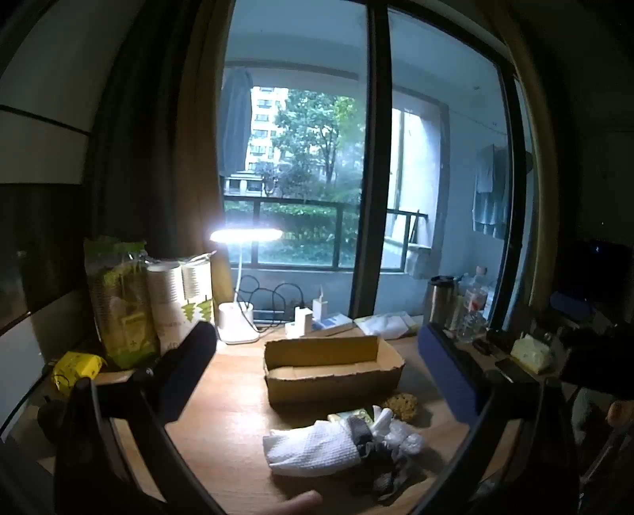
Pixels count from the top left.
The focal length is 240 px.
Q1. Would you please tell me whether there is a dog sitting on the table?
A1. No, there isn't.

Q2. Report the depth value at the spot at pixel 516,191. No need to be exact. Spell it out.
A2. eighty-seven centimetres

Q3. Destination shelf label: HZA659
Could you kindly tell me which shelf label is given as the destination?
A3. HZA659

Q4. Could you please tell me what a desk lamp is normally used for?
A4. It is normally used to light up a work surface.

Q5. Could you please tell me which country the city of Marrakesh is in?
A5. Marrakesh is in Morocco.

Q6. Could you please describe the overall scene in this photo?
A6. A wooden table stands in front of a large window that looks out past a railing to green trees and a building. On the table are an open cardboard box, a lit lamp, some cloth-like items and various household things. Two dark gripper jaws reach in from the bottom of the view.

